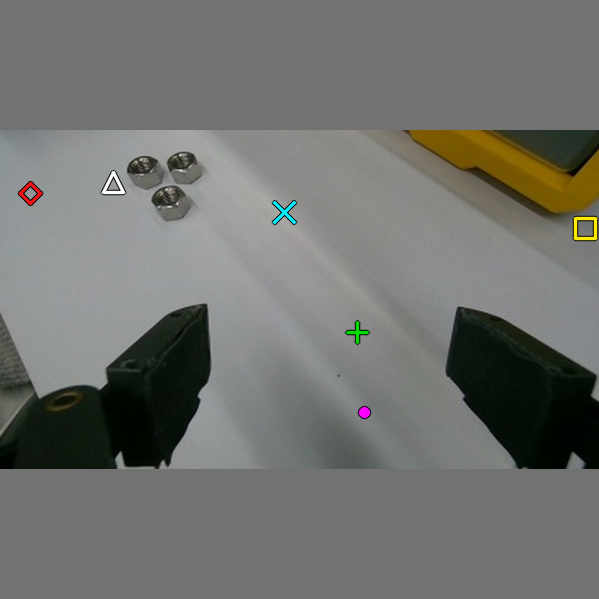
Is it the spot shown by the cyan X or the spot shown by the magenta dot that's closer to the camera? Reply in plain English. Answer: the spot shown by the magenta dot
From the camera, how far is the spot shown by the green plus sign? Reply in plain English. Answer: 17.3 centimeters.
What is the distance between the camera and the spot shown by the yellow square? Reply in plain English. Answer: The camera is 20.4 centimeters from the spot shown by the yellow square.
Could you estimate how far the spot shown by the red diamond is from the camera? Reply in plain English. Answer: Looks like 23.7 centimeters.
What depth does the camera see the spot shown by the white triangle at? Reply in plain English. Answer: Close to 24.0 centimeters.
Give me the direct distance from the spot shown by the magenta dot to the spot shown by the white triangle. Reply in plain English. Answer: Approximately 24.2 centimeters.
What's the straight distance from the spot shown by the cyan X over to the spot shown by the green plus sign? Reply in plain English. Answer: I'd say 9.8 centimeters.
